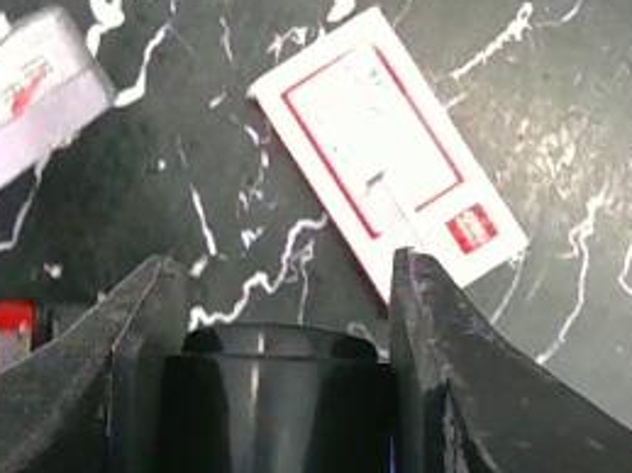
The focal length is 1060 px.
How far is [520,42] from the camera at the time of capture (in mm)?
267

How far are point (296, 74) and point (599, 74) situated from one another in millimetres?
77

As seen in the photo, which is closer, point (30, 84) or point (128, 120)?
point (30, 84)

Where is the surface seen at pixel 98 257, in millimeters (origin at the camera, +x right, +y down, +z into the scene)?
(-56, 5, 278)

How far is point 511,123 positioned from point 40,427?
0.654ft

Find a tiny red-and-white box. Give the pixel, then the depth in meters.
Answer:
[389,157], 0.255 meters

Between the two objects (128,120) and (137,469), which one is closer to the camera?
(137,469)

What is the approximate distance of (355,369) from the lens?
135mm

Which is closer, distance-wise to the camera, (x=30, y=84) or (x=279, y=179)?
(x=30, y=84)

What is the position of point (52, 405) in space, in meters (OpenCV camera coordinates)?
(-0.022, 0.014, 0.092)

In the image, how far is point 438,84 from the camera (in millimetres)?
269

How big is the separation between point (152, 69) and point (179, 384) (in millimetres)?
157

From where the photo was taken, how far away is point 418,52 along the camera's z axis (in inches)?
10.59

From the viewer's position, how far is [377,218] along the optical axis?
0.837ft

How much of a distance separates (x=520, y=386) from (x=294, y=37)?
189 millimetres

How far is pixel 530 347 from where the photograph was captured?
268 mm

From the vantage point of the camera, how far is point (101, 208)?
278mm

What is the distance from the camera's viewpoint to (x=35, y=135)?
0.680 ft
